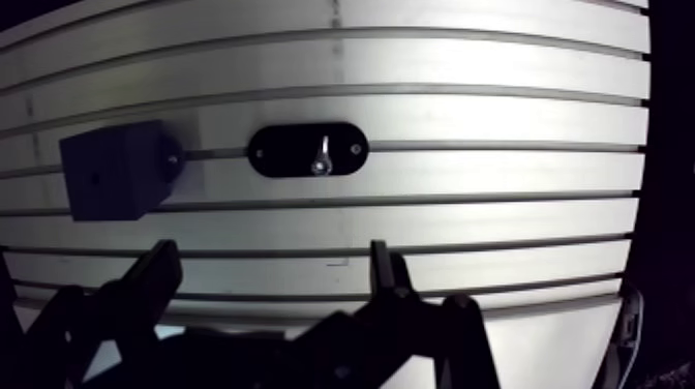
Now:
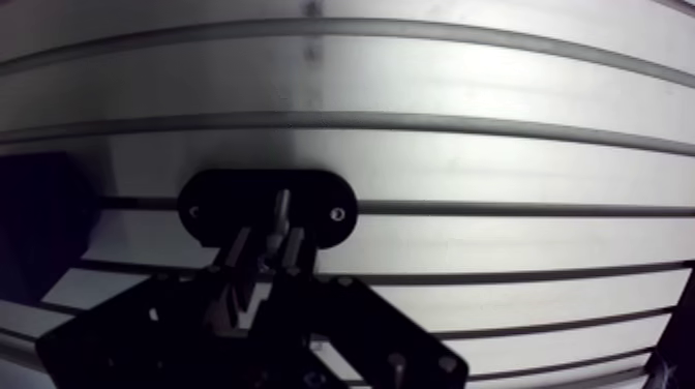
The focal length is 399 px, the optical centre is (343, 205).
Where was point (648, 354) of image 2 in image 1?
[619, 280]
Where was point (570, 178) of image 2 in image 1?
[514, 122]
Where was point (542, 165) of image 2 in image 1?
[492, 113]
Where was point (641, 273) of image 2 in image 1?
[592, 200]
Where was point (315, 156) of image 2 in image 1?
[340, 114]
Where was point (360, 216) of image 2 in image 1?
[370, 153]
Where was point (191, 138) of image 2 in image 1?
[259, 105]
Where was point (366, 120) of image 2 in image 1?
[372, 90]
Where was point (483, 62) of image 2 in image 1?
[443, 48]
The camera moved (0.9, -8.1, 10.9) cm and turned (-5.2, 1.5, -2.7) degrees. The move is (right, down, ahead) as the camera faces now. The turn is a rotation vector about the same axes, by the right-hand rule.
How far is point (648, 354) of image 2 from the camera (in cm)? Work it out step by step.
Match in image 1: (619, 280)
Lens distortion: too large to triangulate
Estimated depth ≈ 29.0 cm
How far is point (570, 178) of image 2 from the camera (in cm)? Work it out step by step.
Match in image 1: (514, 122)
Lens distortion: too large to triangulate
Estimated depth ≈ 21.8 cm
